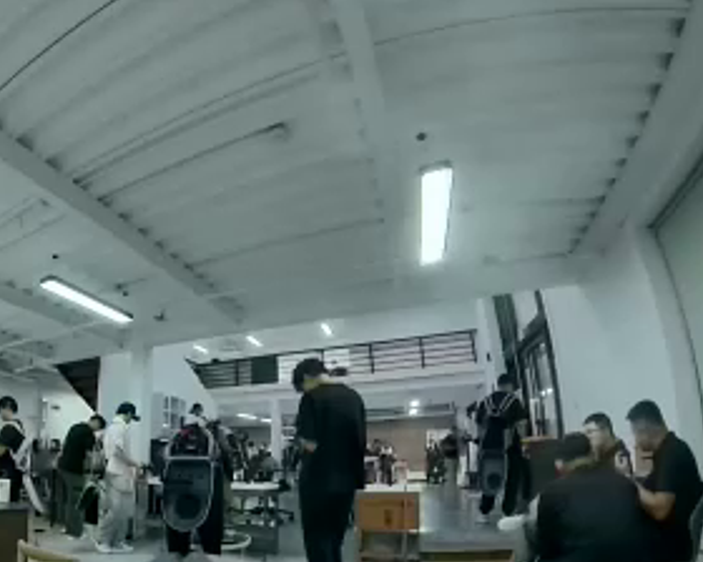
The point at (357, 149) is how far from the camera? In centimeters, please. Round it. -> 248 centimetres
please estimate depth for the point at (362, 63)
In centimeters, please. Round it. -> 180 centimetres
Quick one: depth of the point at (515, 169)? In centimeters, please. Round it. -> 287 centimetres
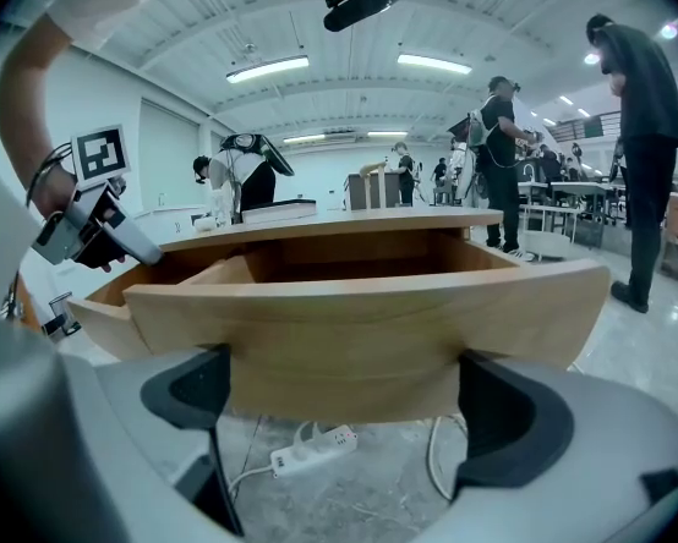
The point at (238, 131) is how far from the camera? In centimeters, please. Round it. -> 323 centimetres
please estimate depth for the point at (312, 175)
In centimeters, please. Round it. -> 467 centimetres
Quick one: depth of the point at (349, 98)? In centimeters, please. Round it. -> 263 centimetres
